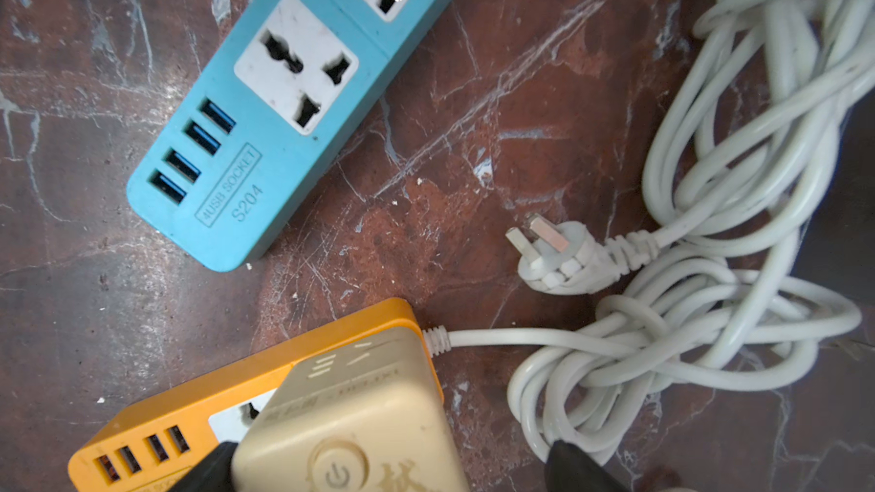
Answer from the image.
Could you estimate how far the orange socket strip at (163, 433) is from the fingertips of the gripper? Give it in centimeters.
11.0
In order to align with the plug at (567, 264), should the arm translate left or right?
right
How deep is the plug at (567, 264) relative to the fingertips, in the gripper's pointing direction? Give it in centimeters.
6.7
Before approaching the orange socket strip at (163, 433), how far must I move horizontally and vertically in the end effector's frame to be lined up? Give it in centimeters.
10.0 to the left; 3.3 down
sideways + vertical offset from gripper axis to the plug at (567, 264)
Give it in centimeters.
7.4 to the right; 2.5 up
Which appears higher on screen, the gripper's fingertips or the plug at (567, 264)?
the plug at (567, 264)
